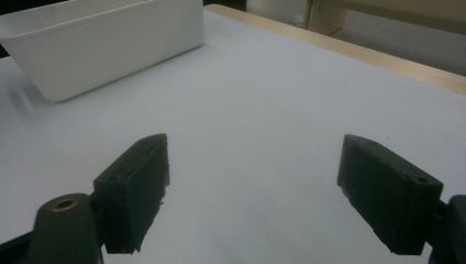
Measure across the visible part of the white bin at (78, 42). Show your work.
Physical span ≈ 25.8 cm
Edge pixels: (15, 61), (202, 21)
Span in the image = √((202 - 15)² + (61 - 21)²) = 191 px
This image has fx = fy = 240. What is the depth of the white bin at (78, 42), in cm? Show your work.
Distance = focal length · physical span / span in the image = 240 · 25.8 / 191 = 32.4 cm
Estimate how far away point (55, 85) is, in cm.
30.7
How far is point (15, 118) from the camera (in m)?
0.305
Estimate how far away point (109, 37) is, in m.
0.319
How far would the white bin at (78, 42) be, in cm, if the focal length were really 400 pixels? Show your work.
Distance = focal length · physical span / span in the image = 400 · 25.8 / 191 = 54.0 cm
